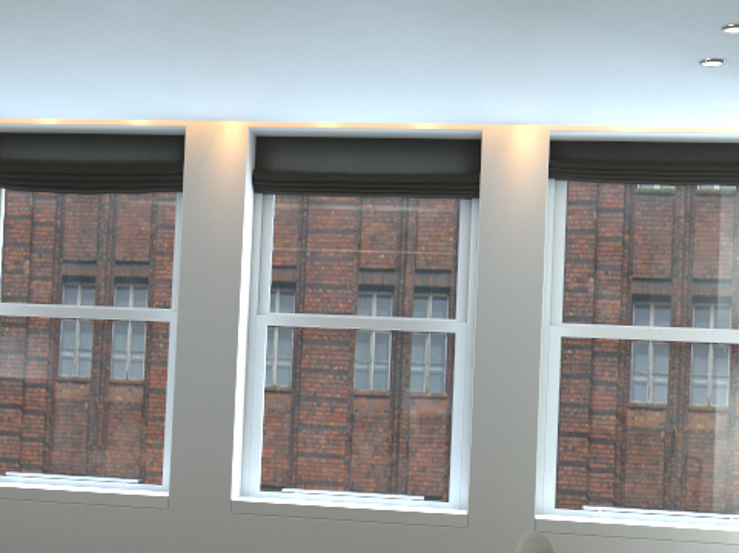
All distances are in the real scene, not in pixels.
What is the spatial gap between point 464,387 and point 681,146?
78.0 inches

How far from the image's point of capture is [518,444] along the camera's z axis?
27.0 ft

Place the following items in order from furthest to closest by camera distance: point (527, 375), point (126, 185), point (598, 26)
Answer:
point (126, 185) → point (527, 375) → point (598, 26)

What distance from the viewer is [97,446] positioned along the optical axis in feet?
28.8

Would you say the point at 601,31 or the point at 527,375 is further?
the point at 527,375

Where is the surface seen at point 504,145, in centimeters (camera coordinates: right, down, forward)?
(81, -79, 838)

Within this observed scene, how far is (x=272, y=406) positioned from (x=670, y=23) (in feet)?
12.7

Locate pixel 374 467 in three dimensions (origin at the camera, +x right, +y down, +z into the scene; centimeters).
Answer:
(3, 121, 862)

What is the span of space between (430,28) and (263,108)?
2.04 metres

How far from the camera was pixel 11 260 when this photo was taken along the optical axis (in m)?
8.96

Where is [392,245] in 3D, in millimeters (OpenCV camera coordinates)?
(142, -199, 8763)

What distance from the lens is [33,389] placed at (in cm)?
884

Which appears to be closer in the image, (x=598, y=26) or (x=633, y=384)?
(x=598, y=26)

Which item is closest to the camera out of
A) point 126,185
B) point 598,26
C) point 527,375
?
point 598,26

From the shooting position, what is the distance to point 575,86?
7.14 metres

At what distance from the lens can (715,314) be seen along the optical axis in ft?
28.1

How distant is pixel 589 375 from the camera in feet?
28.1

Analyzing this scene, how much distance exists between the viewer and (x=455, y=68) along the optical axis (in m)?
6.80

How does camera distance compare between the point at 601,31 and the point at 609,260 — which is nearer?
the point at 601,31

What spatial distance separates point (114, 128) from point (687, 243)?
12.0 ft

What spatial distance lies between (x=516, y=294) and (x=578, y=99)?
1.38m

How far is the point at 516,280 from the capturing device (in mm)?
8306

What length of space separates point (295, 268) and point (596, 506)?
2.40 meters
